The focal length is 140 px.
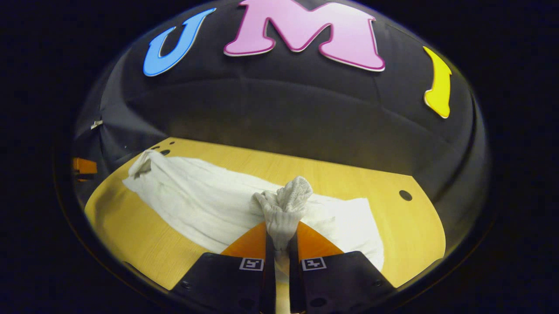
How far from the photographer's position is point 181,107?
0.39 meters

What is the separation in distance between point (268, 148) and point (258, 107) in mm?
165

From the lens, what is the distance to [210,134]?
0.47 meters

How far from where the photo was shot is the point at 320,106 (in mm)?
344

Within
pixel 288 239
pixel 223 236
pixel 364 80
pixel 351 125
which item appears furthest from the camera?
pixel 351 125

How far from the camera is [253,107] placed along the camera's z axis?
1.247ft

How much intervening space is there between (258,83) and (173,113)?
0.39 meters

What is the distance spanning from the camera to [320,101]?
33.5 cm

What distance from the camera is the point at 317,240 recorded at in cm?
9.1

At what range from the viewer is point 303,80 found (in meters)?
0.30

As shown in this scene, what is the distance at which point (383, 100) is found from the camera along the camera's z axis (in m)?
0.28

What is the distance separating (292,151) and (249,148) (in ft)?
0.50

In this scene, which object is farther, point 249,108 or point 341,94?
point 249,108

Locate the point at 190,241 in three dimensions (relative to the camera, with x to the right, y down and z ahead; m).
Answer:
(-0.142, 0.146, 0.149)

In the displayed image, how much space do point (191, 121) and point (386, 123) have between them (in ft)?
2.21

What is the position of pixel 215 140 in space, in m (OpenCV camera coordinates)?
(-0.252, -0.089, 0.493)

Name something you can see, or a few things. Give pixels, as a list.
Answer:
- trousers (279,209)

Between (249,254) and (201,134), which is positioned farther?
(201,134)
